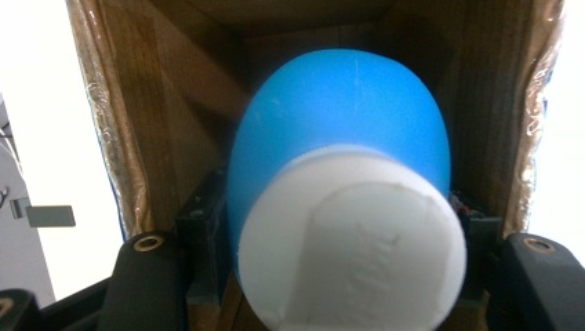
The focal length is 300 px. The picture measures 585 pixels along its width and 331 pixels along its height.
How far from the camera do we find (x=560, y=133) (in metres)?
0.217

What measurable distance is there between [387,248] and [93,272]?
32.6 cm

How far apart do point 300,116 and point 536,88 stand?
5.4 centimetres

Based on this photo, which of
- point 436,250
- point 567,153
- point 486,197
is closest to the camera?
point 436,250

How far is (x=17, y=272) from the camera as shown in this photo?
0.296 m

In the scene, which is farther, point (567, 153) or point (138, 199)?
point (567, 153)

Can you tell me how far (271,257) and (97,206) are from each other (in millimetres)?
274

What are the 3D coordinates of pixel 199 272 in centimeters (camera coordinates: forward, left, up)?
(7.4, 2.3, -2.6)

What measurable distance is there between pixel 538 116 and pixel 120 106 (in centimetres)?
9.8

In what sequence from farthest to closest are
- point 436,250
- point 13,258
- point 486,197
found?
1. point 13,258
2. point 486,197
3. point 436,250

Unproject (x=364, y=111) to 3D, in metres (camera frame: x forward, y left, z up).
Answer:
(0.072, -0.017, 0.013)

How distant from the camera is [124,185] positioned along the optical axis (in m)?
0.076

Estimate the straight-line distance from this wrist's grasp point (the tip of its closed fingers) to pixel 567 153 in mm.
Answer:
222

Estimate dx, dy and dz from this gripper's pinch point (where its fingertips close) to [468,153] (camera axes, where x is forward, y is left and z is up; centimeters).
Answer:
(-2.3, -4.4, 1.1)

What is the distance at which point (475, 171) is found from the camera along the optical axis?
0.087m

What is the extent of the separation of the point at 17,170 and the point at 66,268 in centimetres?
10.2

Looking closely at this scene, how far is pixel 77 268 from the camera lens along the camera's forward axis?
288 mm

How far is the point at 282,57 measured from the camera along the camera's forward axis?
0.749 ft

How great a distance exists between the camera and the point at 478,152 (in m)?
0.085

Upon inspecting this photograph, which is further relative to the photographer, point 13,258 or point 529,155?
point 13,258

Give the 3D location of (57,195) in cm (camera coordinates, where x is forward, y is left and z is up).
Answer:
(26.8, 21.3, -2.6)

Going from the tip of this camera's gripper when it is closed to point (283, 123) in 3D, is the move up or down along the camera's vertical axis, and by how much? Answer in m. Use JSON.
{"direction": "up", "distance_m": 0.018}

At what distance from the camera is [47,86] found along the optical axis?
24.2 centimetres

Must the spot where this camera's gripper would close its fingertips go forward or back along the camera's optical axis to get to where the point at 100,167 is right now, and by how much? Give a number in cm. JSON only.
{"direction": "forward", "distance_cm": 14.6}

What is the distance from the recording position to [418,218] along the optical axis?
0.184ft
